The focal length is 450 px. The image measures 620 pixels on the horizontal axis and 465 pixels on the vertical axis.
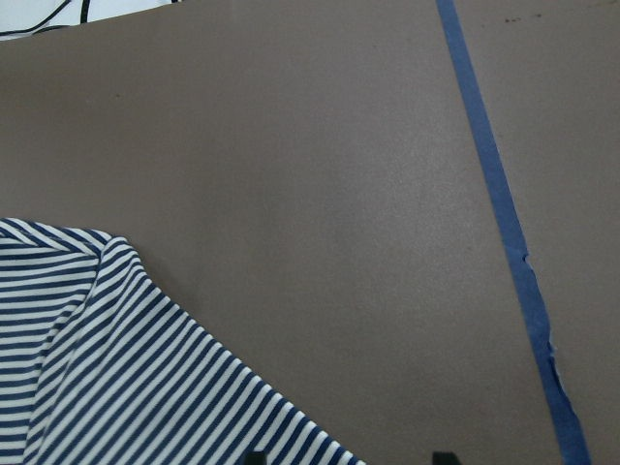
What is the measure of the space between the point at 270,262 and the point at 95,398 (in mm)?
103

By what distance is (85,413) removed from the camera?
0.205 metres

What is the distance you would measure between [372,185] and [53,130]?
211mm

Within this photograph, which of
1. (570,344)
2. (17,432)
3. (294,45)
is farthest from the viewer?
(294,45)

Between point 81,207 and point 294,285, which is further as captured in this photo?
point 81,207

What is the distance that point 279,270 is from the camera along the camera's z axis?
0.735 feet

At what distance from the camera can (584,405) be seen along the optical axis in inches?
7.01

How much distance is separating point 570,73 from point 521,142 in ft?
0.179

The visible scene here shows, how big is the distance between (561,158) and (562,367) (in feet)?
0.340

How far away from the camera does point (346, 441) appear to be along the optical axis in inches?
7.35

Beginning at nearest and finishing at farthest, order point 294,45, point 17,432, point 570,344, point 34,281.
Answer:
1. point 570,344
2. point 17,432
3. point 34,281
4. point 294,45

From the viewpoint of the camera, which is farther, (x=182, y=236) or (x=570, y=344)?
(x=182, y=236)

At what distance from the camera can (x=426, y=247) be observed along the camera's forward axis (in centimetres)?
21.7

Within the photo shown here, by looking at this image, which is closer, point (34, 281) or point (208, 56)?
point (34, 281)

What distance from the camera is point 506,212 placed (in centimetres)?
21.7

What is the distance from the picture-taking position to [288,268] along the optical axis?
0.734 ft

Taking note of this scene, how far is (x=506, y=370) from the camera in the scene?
18.8 centimetres

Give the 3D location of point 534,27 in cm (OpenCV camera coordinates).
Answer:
(13.1, -12.0, 26.3)

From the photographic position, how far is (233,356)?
0.207 metres

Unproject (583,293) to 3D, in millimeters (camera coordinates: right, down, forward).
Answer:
(120, 27, 196)

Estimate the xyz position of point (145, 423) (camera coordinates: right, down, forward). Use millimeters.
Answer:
(-75, 87, 202)

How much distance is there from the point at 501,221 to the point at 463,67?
0.100 m
